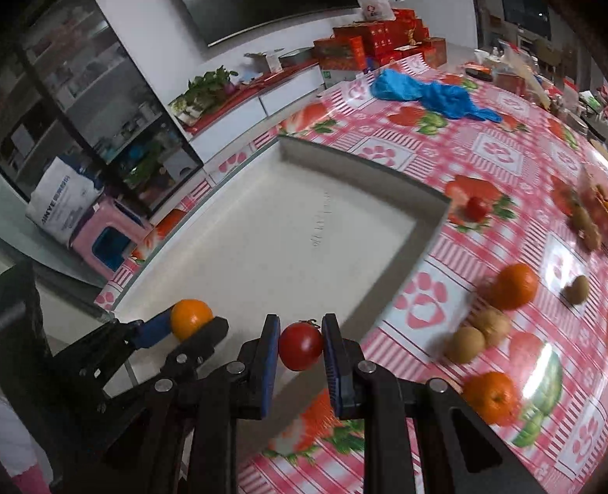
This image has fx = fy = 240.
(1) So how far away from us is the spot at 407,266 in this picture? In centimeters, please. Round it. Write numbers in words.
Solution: eighteen centimetres
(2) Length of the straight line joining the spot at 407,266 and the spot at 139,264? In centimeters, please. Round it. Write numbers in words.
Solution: twenty-nine centimetres
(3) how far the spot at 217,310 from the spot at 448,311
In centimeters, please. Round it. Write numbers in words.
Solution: nineteen centimetres
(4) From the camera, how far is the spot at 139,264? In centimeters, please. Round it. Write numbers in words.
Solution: twenty-four centimetres
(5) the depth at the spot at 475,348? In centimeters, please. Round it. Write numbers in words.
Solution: eleven centimetres
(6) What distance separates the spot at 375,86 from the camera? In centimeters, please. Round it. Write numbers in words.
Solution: thirty-three centimetres
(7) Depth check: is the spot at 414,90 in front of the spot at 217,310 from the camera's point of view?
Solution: nope
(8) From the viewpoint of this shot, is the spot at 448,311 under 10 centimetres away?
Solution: nope
